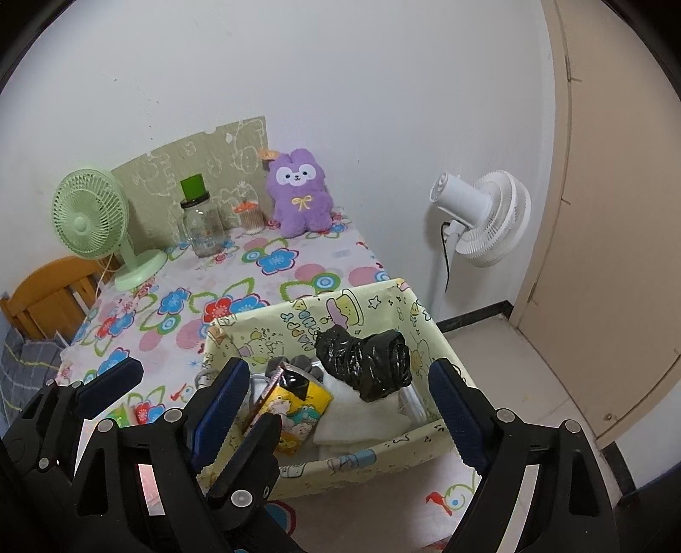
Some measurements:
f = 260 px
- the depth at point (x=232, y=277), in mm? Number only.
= 470
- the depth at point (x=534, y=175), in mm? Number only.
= 762
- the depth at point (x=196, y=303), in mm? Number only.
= 416
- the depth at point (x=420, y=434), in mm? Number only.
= 134
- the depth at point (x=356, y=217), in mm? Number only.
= 741
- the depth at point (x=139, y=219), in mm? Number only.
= 567
